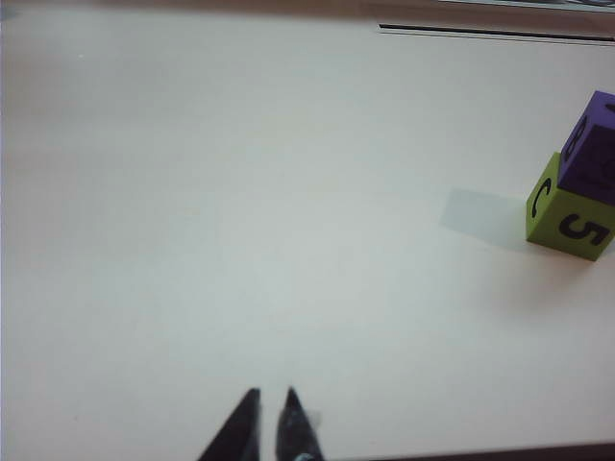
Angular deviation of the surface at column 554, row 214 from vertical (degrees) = 1
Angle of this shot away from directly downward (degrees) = 45
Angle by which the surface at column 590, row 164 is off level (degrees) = 88
